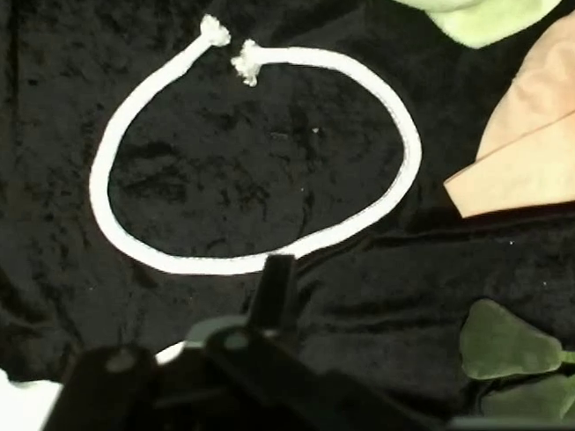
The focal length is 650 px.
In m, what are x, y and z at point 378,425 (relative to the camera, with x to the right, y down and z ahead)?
(0.012, 0.028, 0.087)

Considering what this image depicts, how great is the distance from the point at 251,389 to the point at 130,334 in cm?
47.6

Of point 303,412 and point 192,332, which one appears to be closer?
point 303,412

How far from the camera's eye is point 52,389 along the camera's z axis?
575 mm

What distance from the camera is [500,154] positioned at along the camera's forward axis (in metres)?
0.50

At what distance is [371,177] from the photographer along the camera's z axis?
1.703 ft

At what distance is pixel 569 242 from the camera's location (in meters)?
0.51

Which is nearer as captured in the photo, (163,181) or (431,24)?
(431,24)

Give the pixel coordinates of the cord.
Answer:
(411, 149)

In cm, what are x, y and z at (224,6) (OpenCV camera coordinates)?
(-4.8, -16.5, 51.0)

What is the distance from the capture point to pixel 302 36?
50.6 cm

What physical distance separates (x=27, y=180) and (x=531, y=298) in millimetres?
424

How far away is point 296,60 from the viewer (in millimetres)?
505

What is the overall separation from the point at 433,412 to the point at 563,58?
310 mm

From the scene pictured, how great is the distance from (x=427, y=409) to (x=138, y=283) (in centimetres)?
26.4

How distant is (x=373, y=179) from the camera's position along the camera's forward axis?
0.52m

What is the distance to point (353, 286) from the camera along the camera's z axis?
21.09 inches

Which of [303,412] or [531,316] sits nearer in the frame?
[303,412]
